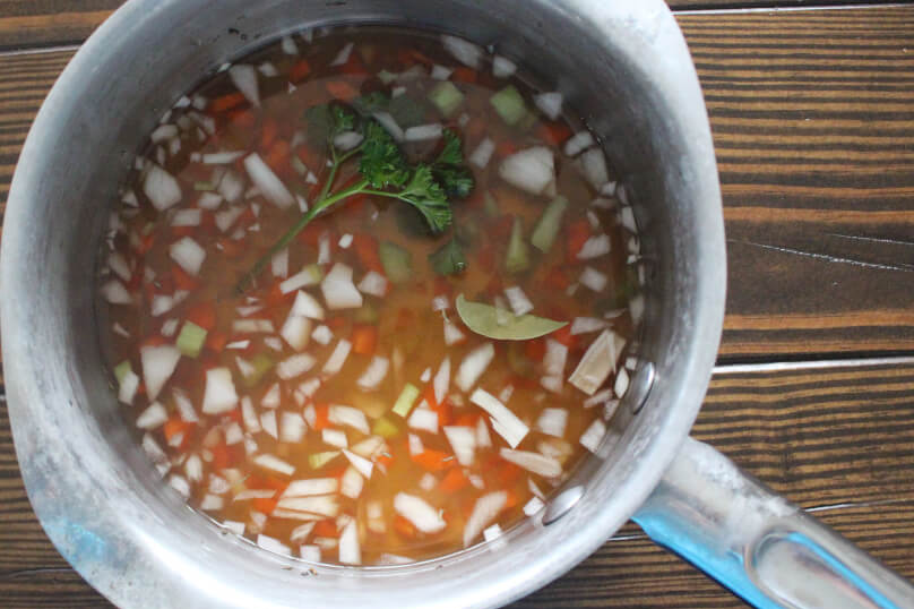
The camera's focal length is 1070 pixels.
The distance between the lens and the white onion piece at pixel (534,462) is 12.1 in.
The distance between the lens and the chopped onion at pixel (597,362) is 12.0 in.
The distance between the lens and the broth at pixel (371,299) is 12.1 in.
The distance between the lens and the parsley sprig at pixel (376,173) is 11.8 in.
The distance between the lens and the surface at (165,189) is 12.1 in.
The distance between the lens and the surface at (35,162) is 9.9 in.
